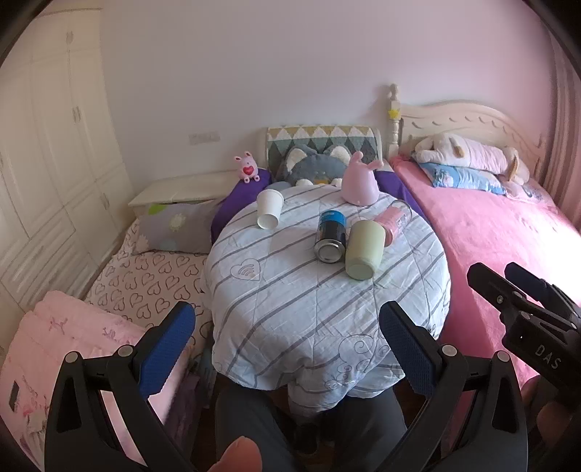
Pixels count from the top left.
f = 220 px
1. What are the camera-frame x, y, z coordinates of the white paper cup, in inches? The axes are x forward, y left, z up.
[22.2, 1.6, 3.8]
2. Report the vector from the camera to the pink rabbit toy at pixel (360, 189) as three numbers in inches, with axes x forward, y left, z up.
[23.1, -8.1, 5.4]
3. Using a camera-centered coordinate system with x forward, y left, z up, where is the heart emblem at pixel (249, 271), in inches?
[17.7, 2.9, -2.6]
